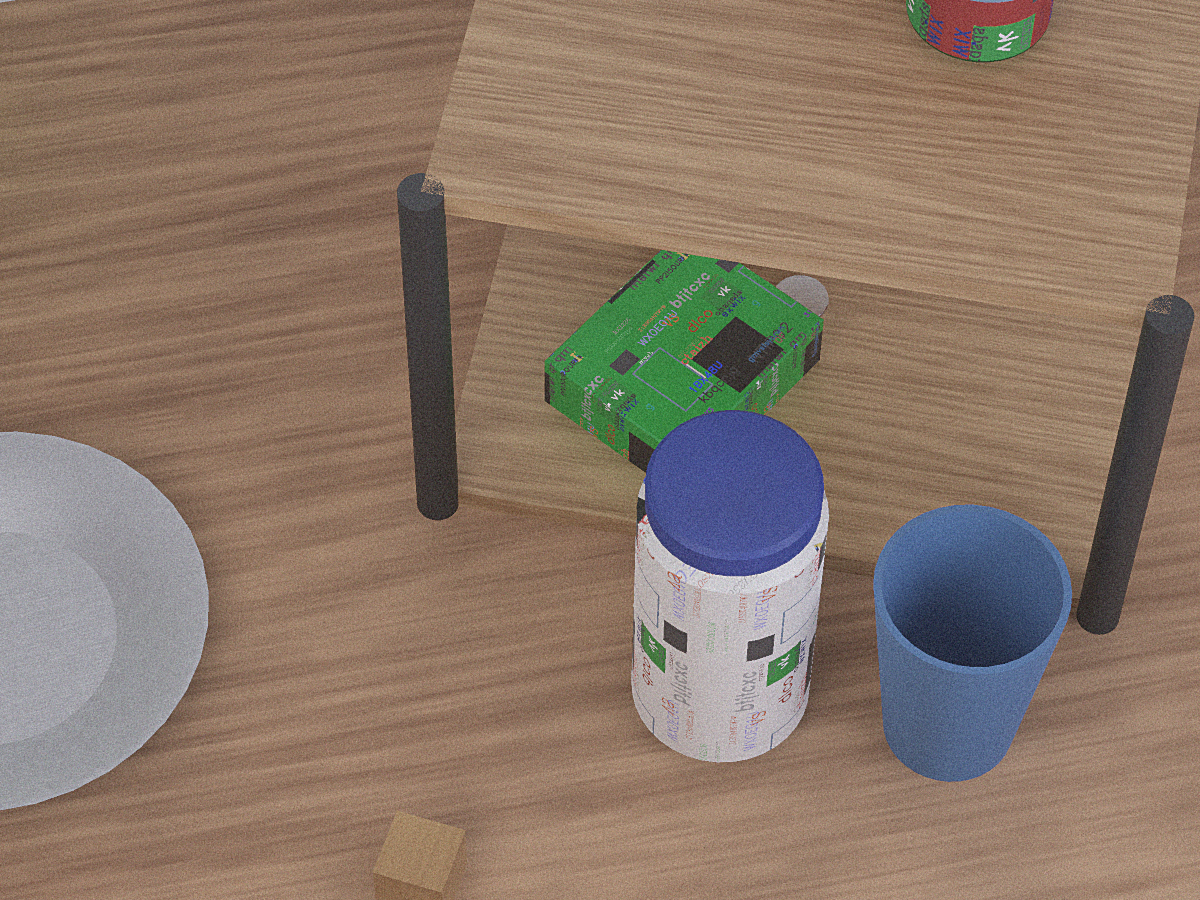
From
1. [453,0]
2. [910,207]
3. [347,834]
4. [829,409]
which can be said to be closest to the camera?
[910,207]

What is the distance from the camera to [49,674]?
4.586ft

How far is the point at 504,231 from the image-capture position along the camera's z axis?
59.91 inches

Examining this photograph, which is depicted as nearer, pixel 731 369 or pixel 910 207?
pixel 910 207

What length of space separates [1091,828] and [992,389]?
0.642 feet

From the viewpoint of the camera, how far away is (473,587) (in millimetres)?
1426

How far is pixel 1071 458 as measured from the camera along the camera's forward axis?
144.8 centimetres

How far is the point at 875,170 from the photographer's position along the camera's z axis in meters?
1.284

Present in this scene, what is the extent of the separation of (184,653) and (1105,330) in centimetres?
39.9

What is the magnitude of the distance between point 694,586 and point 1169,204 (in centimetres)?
21.5

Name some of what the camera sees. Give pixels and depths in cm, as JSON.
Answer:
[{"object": "box", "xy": [680, 352], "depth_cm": 143.9}, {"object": "cube", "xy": [420, 860], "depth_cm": 133.0}]

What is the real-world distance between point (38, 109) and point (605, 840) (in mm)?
426

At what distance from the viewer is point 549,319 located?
1484 millimetres

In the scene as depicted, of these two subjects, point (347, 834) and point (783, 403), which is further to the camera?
point (783, 403)

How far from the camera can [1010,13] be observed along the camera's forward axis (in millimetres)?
1285

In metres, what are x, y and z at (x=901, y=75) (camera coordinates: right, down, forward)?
(0.109, -0.135, 1.308)

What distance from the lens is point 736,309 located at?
1451 mm

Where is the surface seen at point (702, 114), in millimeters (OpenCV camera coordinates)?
(37, -120, 1297)
